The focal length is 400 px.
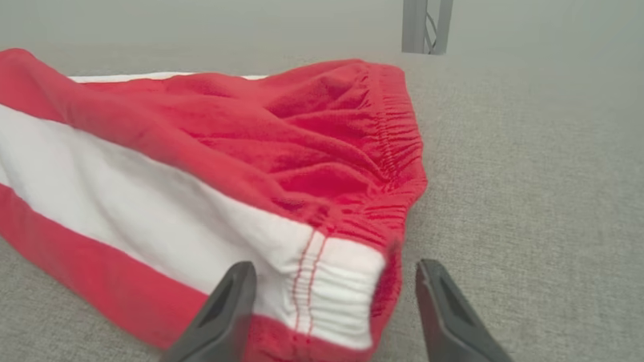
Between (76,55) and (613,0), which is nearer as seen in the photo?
(76,55)

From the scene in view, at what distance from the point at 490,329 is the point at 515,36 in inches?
22.84

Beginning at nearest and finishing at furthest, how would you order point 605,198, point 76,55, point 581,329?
point 581,329 → point 605,198 → point 76,55

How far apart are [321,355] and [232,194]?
2.02 inches

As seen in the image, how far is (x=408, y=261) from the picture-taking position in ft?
0.501

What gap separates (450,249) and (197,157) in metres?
0.103

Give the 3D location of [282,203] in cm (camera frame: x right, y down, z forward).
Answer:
(-1.1, 0.7, 11.3)

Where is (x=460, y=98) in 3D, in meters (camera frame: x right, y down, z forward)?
(0.090, -0.052, 0.263)

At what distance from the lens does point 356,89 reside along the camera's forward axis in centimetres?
19.6

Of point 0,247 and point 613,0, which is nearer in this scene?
point 0,247

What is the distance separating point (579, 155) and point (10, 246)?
11.24 inches

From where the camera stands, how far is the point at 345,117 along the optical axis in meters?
0.179

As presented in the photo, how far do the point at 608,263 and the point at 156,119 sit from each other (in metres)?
0.177

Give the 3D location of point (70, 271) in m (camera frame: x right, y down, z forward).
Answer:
(-0.092, 0.033, 0.142)

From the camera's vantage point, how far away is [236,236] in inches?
4.53

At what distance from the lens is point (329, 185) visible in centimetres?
15.0

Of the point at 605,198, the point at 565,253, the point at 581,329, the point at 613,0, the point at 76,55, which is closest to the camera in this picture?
the point at 581,329

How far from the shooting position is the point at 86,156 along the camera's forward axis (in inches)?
5.98

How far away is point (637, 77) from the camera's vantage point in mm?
281

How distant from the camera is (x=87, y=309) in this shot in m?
0.149

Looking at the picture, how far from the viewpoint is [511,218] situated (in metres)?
0.170

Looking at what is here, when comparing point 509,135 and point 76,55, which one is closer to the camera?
point 509,135

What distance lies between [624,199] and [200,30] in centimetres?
71.4
